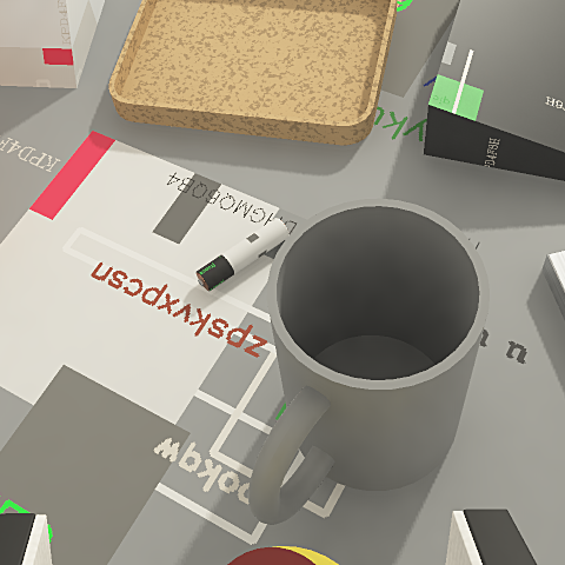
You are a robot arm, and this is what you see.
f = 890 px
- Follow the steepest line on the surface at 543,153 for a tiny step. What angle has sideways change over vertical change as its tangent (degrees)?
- 0 deg
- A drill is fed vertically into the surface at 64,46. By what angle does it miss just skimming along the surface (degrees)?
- 29 deg
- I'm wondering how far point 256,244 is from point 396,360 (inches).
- 3 inches
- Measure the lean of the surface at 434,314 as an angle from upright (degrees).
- 0 deg
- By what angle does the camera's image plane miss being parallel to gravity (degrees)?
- 59 deg
